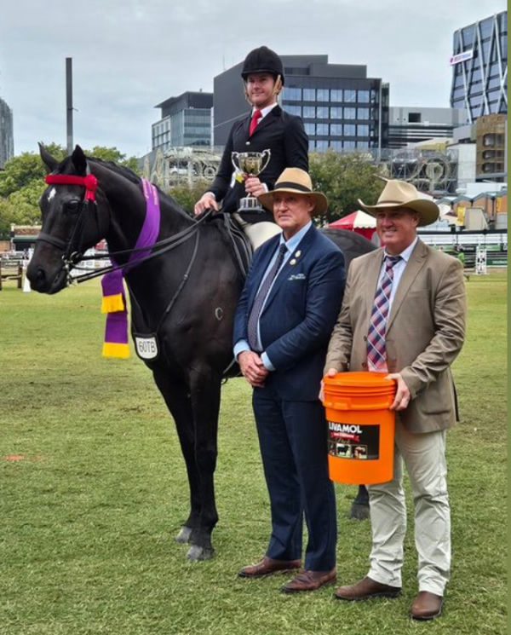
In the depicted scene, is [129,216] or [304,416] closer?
[304,416]

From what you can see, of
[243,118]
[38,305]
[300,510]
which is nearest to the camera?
[300,510]

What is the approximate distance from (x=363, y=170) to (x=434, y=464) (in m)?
59.1

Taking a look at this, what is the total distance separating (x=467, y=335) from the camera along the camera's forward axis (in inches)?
654

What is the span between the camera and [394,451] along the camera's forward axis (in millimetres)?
4258

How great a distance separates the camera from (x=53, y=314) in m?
21.8

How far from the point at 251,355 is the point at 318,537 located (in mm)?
1134

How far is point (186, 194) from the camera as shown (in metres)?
68.8

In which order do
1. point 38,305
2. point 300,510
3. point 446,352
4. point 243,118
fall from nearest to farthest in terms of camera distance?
point 446,352, point 300,510, point 243,118, point 38,305

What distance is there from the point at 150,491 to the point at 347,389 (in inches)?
126

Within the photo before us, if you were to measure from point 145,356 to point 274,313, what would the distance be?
1137 millimetres

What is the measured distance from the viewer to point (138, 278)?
521 centimetres

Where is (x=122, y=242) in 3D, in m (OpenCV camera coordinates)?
(-0.92, -0.52, 5.23)

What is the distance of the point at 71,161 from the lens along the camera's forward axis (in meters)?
4.84

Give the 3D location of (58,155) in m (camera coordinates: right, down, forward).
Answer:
(-17.34, -14.23, 66.88)

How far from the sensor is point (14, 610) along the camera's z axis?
423 cm

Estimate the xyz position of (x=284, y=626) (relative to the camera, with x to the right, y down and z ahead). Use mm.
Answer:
(150, 1631, 4012)

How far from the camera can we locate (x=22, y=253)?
47562 mm

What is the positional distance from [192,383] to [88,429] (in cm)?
407

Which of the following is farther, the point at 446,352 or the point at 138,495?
the point at 138,495

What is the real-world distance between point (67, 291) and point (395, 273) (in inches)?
1226

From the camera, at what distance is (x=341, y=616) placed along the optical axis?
13.5 ft

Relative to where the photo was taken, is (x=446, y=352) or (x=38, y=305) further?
(x=38, y=305)
